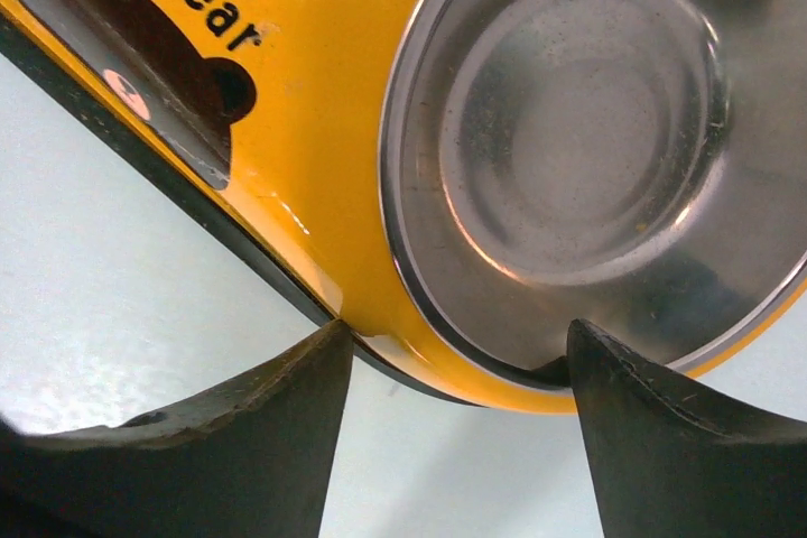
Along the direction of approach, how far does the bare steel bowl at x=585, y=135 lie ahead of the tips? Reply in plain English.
In the gripper's forward direction, the gap from the tips to the bare steel bowl at x=585, y=135 measures 5.4 centimeters.
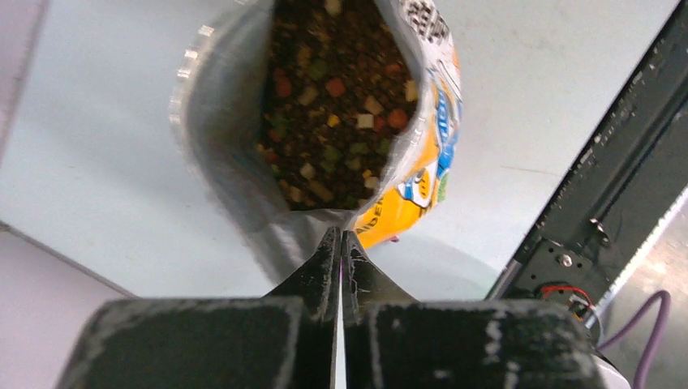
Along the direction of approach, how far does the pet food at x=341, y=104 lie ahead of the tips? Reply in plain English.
In the gripper's forward direction, the gap from the tips to the pet food at x=341, y=104 measures 16.7 centimeters.
